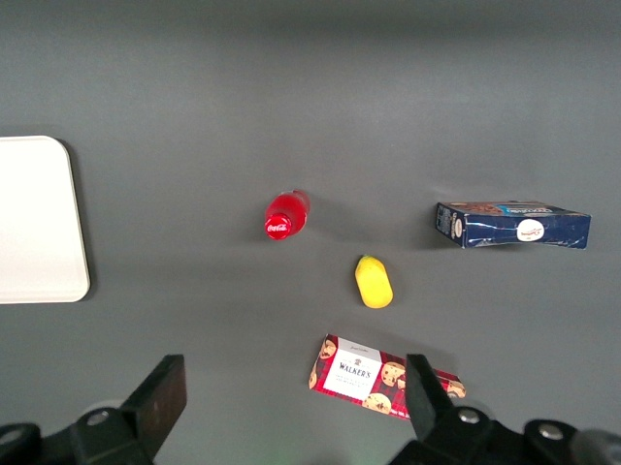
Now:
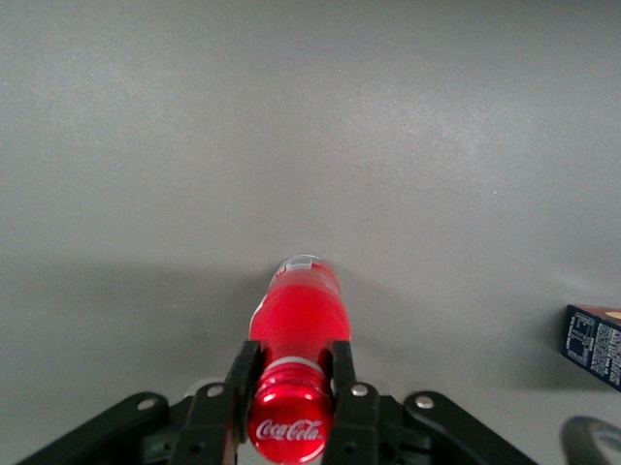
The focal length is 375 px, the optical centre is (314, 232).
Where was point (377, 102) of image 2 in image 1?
[322, 103]
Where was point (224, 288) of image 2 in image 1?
[254, 209]
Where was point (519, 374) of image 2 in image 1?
[414, 242]
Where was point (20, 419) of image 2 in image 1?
[161, 285]
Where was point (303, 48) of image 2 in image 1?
[280, 79]
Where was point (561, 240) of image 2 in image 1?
[430, 167]
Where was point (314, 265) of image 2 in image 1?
[294, 191]
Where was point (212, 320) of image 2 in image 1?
[249, 226]
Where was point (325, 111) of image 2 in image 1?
[295, 111]
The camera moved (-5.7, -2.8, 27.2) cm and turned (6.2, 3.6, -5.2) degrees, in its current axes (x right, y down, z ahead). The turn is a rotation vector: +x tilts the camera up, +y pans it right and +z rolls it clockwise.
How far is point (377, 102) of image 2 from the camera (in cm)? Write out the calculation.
Match in image 1: (322, 103)
Lens distortion: small
Corrected for the turn = (322, 103) rotated by (-6.2, -3.6, 5.2) degrees = (308, 147)
Parallax in x = 308 - 377 = -69 px
Pixels from centre = 308 - 314 = -6 px
Depth = (focal length × move right - pixels from centre × move ahead) / parallax = (375 × (-5.7) - (-6) × 27.2) / (-69) = (-2137.5 - (-163.2)) / (-69) = -1974.3 / (-69) = 28.6 cm
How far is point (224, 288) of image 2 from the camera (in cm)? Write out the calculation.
Match in image 1: (254, 209)
Lens distortion: small
Corrected for the turn = (254, 209) rotated by (-6.2, -3.6, 5.2) degrees = (230, 243)
Parallax in y = 243 - 288 = -45 px
Pixels from centre = 243 - 232 = 11 px
Depth = (focal length × move down - pixels from centre × move ahead) / parallax = (375 × (-2.8) - 11 × 27.2) / (-45) = (-1050 - 299.2) / (-45) = -1349.2 / (-45) = 30.0 cm
